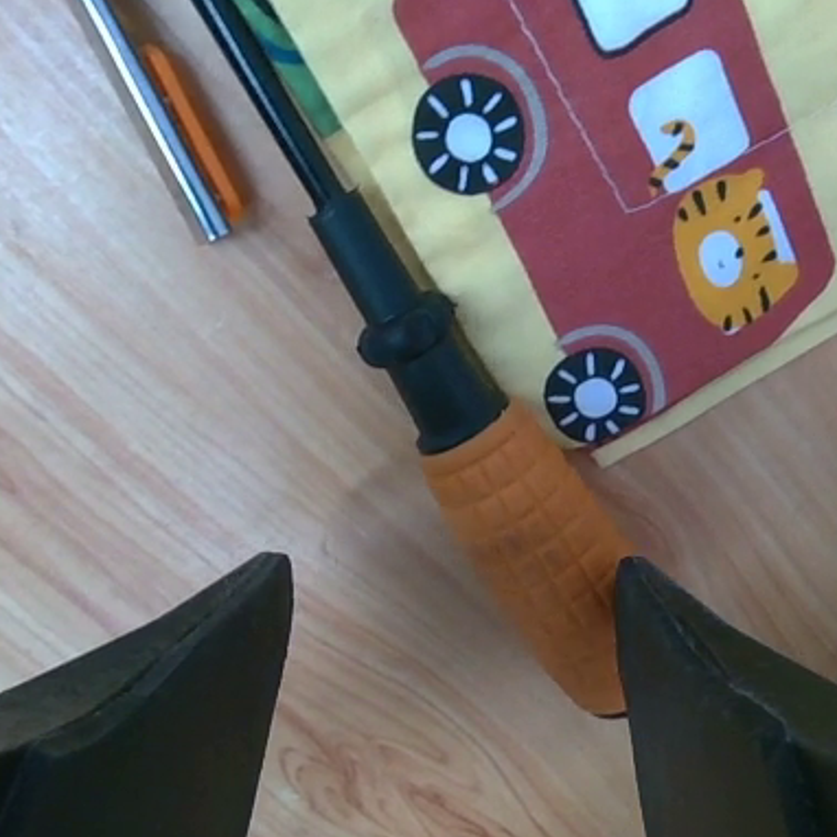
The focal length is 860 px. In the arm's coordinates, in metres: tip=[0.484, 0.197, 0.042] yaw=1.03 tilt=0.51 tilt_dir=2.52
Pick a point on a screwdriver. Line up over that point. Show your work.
Screwdriver: at (544, 546)
Where the gripper would land: (448, 523)
Gap right in the image: about 0.017 m
Gap up in the image: about 0.005 m (measured in the arm's xy plane; from this camera angle, the point appears below the landing spot)
Image right, in the arm's axes = (cos(yaw), sin(yaw)) = (cos(1.03), sin(1.03)) = (0.515, 0.857)
Image up, in the arm's axes = (-sin(yaw), cos(yaw)) = (-0.857, 0.515)
Move = gap right * image right + gap up * image up = 0.017 * (0.515, 0.857) + 0.005 * (-0.857, 0.515) = (0.004, 0.017) m
New position = tip + move = (0.484, 0.197) + (0.004, 0.017) = (0.488, 0.214) m
Length of the move = sqrt(0.004^2 + 0.017^2) = 0.017 m
Lined up to begin with (within 0.02 m)? 0.017 < 0.02, so yes
